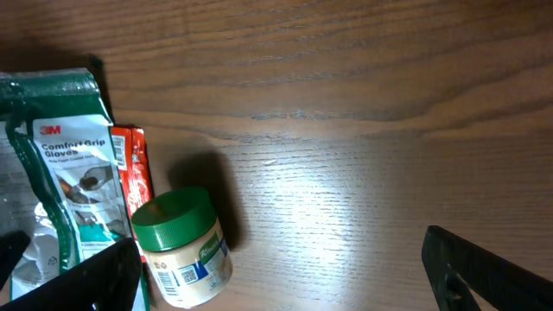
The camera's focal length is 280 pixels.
> The package near <127, 135> sideways from the fingers: how far? No need to be exact. Don't use digits.
left by thirteen centimetres
> Is the jar near <175, 221> less than 20 centimetres from the gripper's fingertips? Reply YES or NO.
YES
> How far ahead of your fingertips is the package near <127, 135>, counting only the way the gripper faces? No need to be exact. Don't use digits.
seventeen centimetres
